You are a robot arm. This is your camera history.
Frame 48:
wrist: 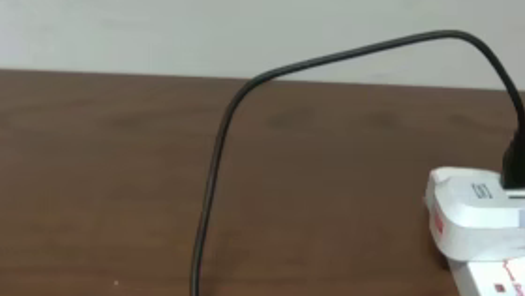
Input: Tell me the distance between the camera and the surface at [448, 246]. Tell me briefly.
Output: Roughly 34.3 centimeters.
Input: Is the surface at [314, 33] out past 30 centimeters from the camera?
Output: yes
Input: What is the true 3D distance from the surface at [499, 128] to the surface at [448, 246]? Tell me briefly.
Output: Roughly 21.6 centimeters.
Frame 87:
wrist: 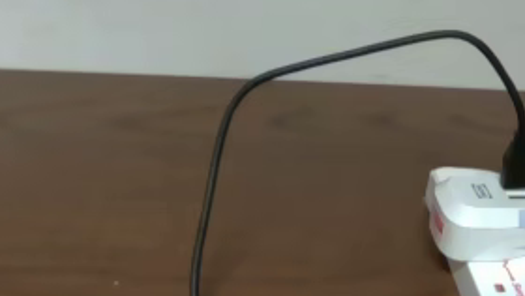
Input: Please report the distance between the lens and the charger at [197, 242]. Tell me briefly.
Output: Around 37.2 centimeters.
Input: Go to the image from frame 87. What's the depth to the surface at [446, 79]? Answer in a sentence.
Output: I'd say 60.8 centimeters.
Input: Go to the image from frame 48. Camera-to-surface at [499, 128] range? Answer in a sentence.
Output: The depth is 51.9 centimeters.
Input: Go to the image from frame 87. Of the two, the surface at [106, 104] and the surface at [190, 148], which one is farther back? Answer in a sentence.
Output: The more distant is the surface at [106, 104].
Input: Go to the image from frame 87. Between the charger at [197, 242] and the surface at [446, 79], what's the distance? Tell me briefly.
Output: 35.1 centimeters
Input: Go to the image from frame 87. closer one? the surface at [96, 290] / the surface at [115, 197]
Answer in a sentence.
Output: The surface at [96, 290] is closer to the camera.
